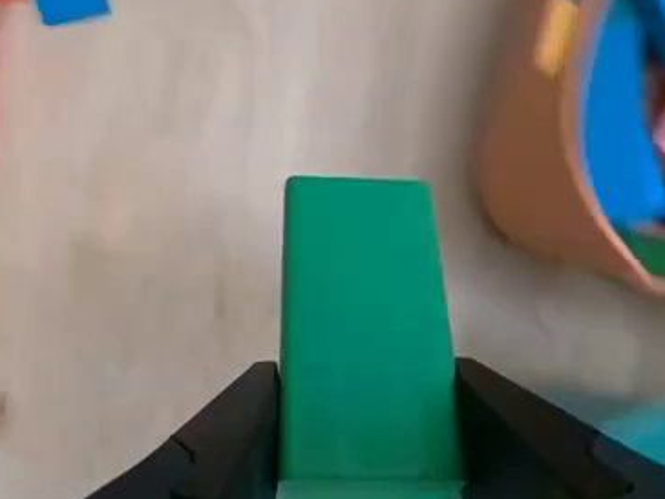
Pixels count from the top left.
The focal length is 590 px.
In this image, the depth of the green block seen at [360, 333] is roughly 10.2 centimetres.
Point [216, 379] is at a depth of 26.9 centimetres.
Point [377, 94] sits 28.5 centimetres from the camera.
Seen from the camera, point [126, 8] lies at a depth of 26.7 centimetres.
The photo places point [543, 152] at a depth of 19.3 centimetres.
